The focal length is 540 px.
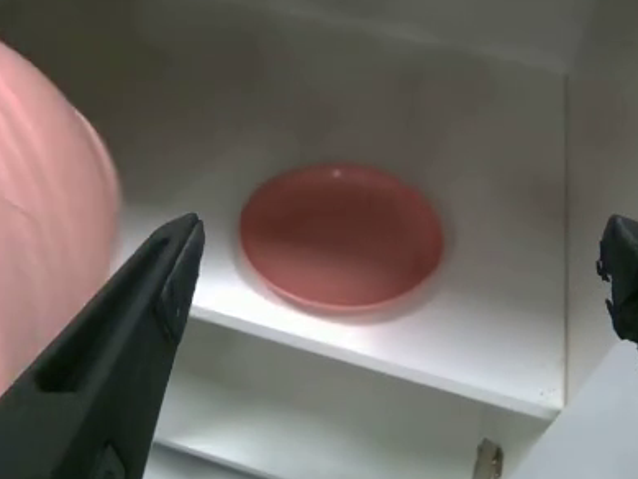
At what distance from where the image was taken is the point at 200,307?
0.39m

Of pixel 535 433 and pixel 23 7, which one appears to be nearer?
pixel 535 433

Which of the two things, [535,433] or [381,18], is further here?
[381,18]

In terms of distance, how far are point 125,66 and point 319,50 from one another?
0.690 ft

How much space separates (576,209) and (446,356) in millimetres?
173

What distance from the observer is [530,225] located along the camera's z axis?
1.438 ft

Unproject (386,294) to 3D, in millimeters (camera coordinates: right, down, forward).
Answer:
(49, 41, 384)

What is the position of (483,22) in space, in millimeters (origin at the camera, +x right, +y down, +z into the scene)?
(201, -267, 637)

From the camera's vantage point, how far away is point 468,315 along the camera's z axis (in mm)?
381

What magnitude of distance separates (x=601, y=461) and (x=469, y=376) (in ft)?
0.34

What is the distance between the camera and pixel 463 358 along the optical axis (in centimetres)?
35.9

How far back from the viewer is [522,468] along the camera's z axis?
1.212 ft

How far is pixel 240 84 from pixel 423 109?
0.19 metres

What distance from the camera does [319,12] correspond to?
689 mm

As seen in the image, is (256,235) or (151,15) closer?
(256,235)

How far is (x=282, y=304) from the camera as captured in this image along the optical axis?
39.0 centimetres

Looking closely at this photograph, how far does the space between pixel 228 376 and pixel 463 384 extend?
1.186 feet

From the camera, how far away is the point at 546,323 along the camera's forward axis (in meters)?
0.37

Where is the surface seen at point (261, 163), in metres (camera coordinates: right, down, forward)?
(-0.052, -0.068, 0.487)

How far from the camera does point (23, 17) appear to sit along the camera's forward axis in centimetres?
65.2

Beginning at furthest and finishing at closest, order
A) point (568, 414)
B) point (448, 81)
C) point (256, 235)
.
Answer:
point (448, 81) → point (256, 235) → point (568, 414)

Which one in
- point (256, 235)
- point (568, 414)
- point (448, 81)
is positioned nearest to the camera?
point (568, 414)

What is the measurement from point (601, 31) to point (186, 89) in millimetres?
421
